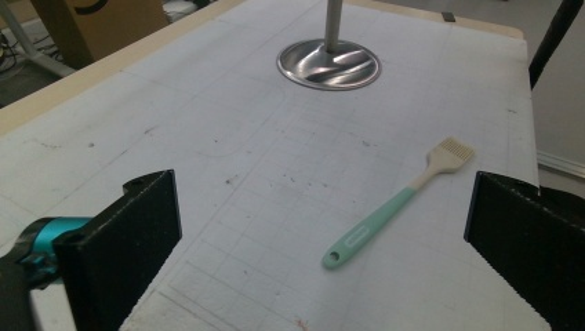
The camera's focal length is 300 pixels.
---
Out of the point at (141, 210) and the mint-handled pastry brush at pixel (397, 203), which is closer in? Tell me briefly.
The point at (141, 210), by the look of it.
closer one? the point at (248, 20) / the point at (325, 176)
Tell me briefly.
The point at (325, 176), I think.
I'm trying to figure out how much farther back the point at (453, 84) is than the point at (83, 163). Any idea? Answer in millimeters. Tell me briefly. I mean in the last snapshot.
Approximately 110 millimetres.
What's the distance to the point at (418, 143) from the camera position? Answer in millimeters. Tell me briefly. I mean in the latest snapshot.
The camera is 318 millimetres from the point at (418, 143).
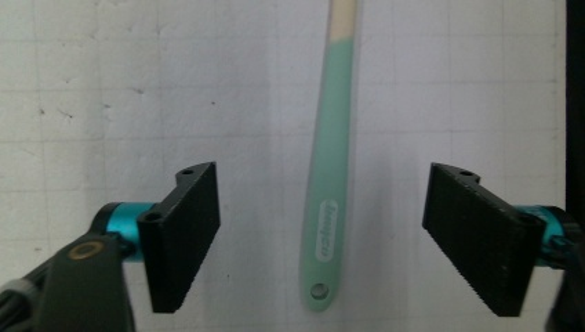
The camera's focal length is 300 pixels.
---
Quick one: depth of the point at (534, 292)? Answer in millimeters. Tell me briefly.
It's roughly 123 millimetres from the lens.
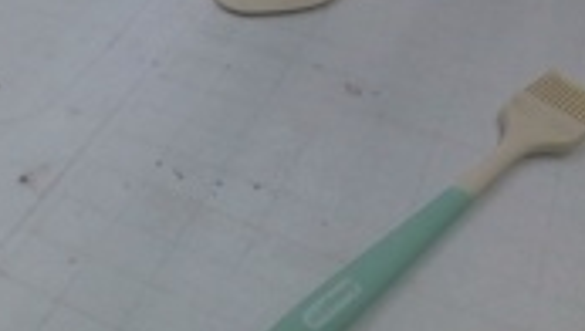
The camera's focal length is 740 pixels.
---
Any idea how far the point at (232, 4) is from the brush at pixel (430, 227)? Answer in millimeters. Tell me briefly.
It's about 156 millimetres.
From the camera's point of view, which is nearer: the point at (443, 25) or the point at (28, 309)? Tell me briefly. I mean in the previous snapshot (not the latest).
The closer one is the point at (28, 309).
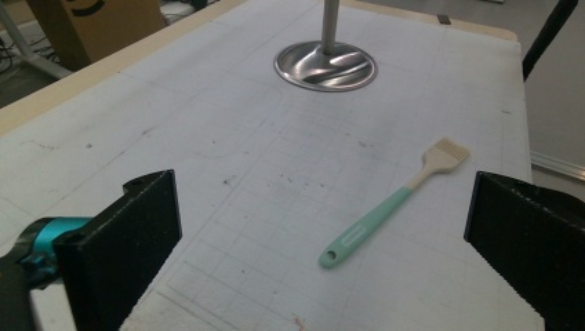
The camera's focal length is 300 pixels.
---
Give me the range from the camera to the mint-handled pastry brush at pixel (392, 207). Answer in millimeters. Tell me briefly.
About 258 millimetres.
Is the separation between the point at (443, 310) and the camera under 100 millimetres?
no
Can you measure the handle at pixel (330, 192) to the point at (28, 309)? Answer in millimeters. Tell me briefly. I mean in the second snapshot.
About 95 millimetres apart.
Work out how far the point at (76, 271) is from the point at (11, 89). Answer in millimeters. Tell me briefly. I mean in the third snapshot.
The distance is about 102 millimetres.
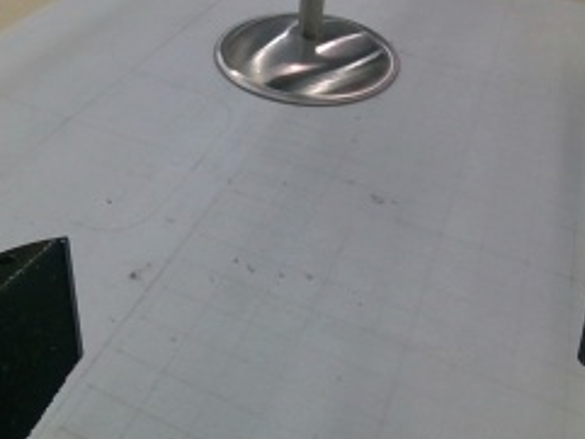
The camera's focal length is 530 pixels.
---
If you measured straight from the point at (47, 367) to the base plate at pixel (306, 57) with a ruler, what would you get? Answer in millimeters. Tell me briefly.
It's about 373 millimetres.
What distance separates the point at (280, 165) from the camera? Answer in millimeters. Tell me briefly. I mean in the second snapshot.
Close to 123 millimetres.
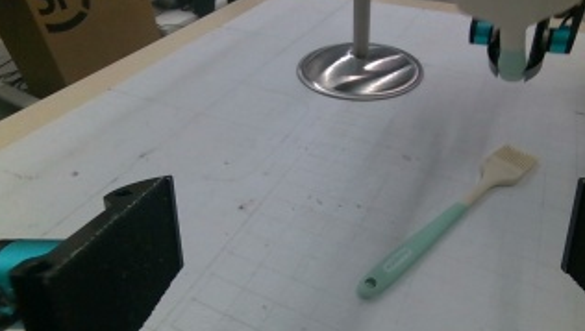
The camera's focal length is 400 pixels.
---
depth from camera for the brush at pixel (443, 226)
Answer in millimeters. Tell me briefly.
Maybe 275 millimetres.
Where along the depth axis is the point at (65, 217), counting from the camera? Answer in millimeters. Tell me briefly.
About 317 millimetres from the camera.
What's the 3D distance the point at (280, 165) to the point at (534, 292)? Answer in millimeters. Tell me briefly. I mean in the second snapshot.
approx 118 millimetres
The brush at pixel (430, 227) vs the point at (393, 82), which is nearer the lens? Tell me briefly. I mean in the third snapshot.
Looks like the brush at pixel (430, 227).
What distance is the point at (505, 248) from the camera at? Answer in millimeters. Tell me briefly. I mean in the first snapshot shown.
Somewhere near 70 millimetres.
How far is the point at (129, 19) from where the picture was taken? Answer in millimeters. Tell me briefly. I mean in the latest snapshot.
It's about 1753 millimetres away.
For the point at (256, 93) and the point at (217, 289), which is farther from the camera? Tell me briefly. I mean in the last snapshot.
the point at (256, 93)
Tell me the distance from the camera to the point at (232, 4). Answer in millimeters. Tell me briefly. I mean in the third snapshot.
Approximately 363 millimetres.
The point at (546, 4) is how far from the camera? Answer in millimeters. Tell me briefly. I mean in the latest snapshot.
200 millimetres, roughly.
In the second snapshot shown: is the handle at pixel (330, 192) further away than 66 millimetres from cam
yes
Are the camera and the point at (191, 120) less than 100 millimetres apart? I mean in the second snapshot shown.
no
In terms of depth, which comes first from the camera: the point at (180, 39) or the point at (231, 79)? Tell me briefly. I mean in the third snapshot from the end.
That's the point at (231, 79).
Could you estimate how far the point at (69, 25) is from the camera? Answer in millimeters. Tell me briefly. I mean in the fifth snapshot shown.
Estimated at 444 millimetres.
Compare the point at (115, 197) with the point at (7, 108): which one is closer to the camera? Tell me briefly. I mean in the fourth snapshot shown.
The point at (115, 197) is closer to the camera.
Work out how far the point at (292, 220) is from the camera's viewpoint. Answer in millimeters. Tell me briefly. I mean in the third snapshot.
Approximately 274 millimetres.
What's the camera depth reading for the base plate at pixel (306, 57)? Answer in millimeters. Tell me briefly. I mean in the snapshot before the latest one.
Roughly 419 millimetres from the viewpoint.
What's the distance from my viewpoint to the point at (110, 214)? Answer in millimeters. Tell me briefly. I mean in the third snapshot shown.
It's roughly 266 millimetres from the lens.
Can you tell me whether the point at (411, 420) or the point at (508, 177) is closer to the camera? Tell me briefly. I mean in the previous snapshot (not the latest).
The point at (411, 420) sits closer.
